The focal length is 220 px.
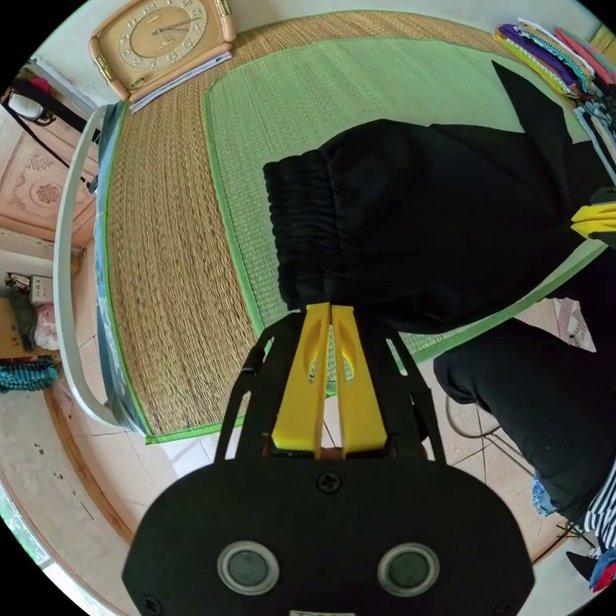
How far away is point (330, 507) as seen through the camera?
0.040 metres

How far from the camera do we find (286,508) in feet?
0.133

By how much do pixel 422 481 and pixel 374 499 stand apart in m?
0.014

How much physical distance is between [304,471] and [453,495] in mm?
41

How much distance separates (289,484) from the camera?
0.046 m

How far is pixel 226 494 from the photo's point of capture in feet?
0.141

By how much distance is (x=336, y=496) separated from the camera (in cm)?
4.2

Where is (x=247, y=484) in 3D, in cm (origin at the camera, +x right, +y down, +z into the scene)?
(-1.7, 4.5, 4.6)

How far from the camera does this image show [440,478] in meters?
0.041

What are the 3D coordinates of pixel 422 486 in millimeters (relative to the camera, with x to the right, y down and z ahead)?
(28, 46, 40)

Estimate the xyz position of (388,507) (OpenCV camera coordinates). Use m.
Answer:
(0.018, 0.048, 0.038)

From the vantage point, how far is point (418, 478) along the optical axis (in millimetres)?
42

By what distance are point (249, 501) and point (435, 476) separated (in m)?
0.049

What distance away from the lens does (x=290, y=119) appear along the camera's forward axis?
12.16 inches

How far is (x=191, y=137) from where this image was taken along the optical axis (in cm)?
32.7
